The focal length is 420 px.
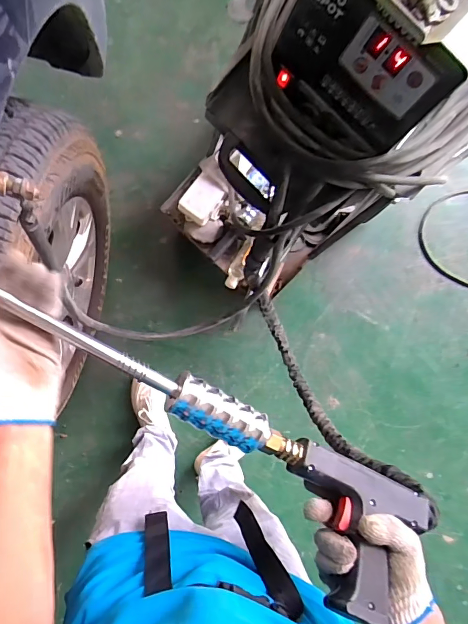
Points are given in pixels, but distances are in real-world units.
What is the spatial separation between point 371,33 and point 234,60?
208 millimetres

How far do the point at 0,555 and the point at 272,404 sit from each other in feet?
3.696

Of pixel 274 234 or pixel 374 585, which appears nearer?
pixel 374 585

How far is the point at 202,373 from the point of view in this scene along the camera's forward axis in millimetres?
1298

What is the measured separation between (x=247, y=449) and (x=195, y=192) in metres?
0.870

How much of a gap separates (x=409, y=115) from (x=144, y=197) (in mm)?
855

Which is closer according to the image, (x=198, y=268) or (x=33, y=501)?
(x=33, y=501)

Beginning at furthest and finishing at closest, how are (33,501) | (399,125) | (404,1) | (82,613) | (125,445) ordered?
(125,445)
(399,125)
(404,1)
(82,613)
(33,501)

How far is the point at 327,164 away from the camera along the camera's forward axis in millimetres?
630

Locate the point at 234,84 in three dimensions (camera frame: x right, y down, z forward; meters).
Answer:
(-0.006, -0.328, 0.678)

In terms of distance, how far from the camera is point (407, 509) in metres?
0.456

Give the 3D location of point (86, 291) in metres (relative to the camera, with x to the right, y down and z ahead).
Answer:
(-0.412, -0.052, 1.125)

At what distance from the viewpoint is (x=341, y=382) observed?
1.348m

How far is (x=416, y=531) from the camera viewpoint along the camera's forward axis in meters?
0.446

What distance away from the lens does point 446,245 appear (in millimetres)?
1404

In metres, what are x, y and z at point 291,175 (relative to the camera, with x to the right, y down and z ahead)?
(0.078, -0.192, 0.660)

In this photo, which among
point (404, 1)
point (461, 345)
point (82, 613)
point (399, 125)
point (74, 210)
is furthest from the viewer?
point (461, 345)

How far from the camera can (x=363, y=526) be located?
40.3 centimetres

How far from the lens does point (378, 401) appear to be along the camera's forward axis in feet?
4.539

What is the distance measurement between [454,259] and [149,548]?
1.319 m

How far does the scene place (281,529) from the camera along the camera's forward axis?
696 millimetres

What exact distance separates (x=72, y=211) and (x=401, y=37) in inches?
23.90

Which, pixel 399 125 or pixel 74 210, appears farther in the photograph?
pixel 74 210
